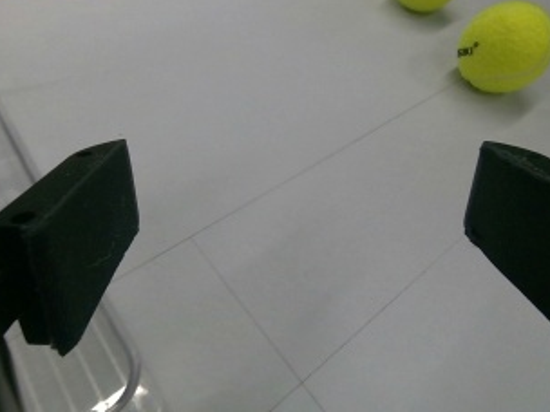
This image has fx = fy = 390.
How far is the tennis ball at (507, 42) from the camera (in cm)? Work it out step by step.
Physical size ~ 6.2 cm
Endpoints: (507, 2), (507, 91)
Size in pixels = 91 - 2 = 89 px
Depth = focal length * physical size / size in pixels = 390 * 6.2 / 89 = 27.2 cm
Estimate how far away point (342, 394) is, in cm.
17.1
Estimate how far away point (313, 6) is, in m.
0.377
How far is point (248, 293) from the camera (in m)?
0.194
